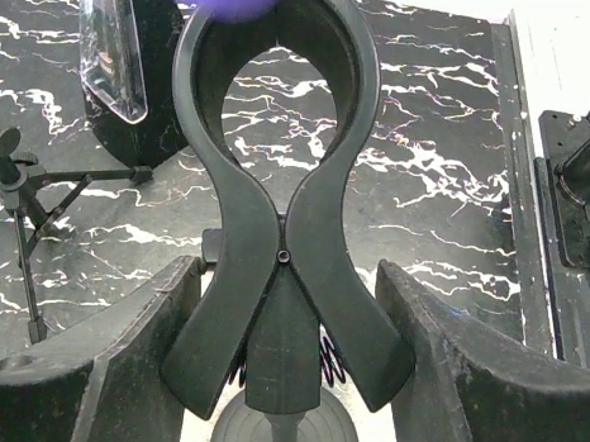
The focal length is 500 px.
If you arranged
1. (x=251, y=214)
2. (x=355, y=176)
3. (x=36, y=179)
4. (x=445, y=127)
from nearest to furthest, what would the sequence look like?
(x=251, y=214) < (x=36, y=179) < (x=355, y=176) < (x=445, y=127)

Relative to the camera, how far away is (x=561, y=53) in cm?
63.7

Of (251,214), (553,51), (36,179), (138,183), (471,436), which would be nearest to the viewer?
(471,436)

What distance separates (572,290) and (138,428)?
0.49 m

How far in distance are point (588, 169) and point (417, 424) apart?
47.7 cm

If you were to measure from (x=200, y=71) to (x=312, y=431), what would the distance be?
338 mm

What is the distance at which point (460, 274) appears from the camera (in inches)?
18.47

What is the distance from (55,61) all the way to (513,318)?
1.756 ft

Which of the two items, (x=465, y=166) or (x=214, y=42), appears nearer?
(x=214, y=42)

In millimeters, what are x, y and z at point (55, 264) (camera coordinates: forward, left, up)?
(427, 207, -37)

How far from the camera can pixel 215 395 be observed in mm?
103

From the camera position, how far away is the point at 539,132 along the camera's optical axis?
1.854ft

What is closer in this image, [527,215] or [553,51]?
[527,215]

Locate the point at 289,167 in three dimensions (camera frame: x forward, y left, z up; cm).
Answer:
(50.1, 0.6, 5.4)

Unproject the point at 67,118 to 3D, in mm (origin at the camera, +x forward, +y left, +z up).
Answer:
(497, 230, 104)

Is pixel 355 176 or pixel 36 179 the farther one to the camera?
pixel 355 176

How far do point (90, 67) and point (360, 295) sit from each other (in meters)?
0.40

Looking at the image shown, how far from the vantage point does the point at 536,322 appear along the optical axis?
0.46 metres

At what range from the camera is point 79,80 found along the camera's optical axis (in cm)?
52.3

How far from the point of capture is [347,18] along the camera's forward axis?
10.6 cm

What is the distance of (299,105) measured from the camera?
21.26 inches

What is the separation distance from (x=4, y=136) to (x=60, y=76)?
0.26 m

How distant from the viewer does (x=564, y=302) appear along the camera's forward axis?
472mm
